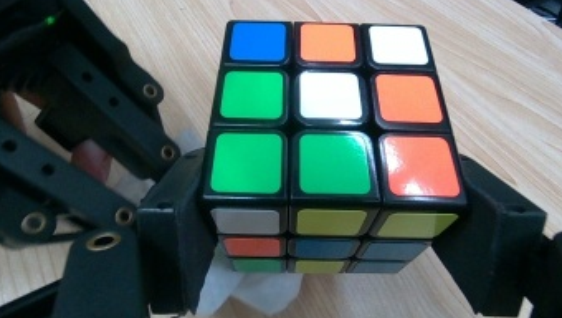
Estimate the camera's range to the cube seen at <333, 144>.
71 millimetres
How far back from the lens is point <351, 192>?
66 millimetres
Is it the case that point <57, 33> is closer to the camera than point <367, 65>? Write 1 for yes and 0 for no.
0
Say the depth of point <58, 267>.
150 millimetres
